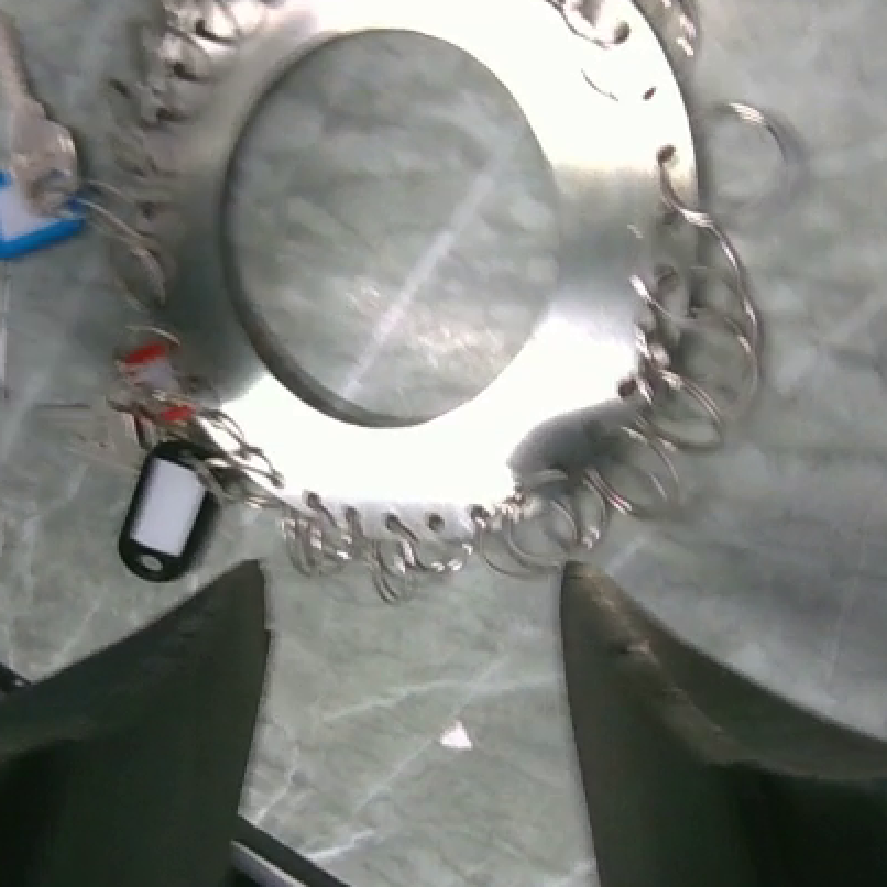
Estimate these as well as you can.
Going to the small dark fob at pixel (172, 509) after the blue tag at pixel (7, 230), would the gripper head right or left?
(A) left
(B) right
(B) right
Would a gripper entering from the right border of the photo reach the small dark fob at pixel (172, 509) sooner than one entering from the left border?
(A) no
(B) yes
(A) no
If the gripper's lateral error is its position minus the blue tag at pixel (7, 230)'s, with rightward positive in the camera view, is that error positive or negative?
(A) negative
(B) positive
(B) positive
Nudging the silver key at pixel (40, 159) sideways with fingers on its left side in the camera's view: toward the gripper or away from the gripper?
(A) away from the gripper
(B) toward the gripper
(B) toward the gripper
